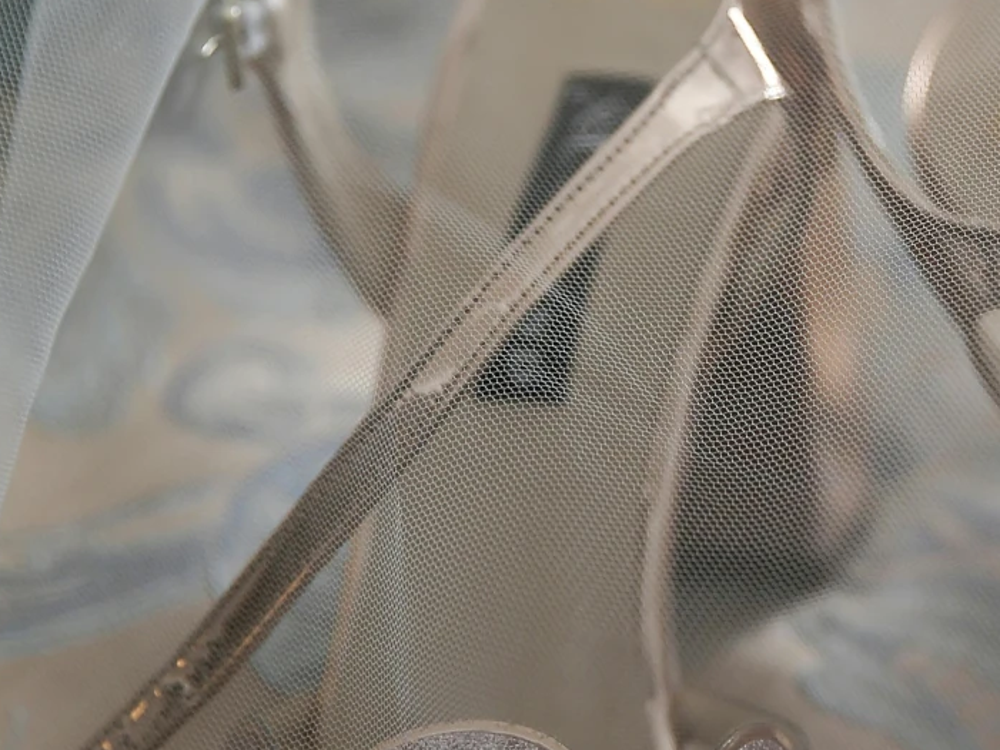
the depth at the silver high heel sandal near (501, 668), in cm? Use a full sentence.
The estimated depth of the silver high heel sandal near (501, 668) from the camera is 34.5 centimeters.
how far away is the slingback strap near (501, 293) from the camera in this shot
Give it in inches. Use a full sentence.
Measured from the camera, the slingback strap near (501, 293) is 12.7 inches away.
